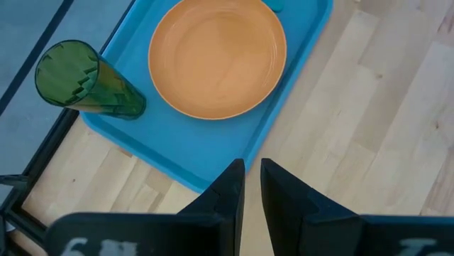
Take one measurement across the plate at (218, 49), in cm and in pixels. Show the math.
Physical size ≈ 24.7 cm
Opposite edges: (148, 59), (285, 59)
Size in the image = 285 − 148 = 137 px
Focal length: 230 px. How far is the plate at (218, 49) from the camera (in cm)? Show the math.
Distance = focal length × physical size / size in the image = 230 × 24.7 / 137 = 41.5 cm
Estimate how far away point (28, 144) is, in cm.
44.8
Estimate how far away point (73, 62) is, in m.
0.32
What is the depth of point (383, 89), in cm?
39.7
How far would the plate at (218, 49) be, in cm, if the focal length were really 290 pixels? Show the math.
Distance = focal length × physical size / size in the image = 290 × 24.7 / 137 = 52.3 cm
